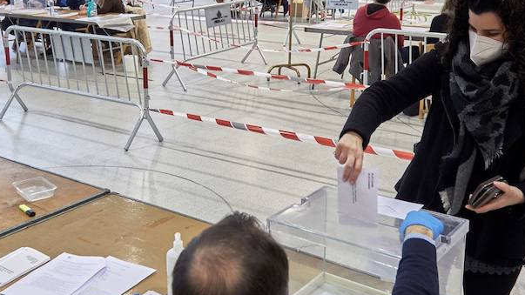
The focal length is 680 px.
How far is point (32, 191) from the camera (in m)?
3.39
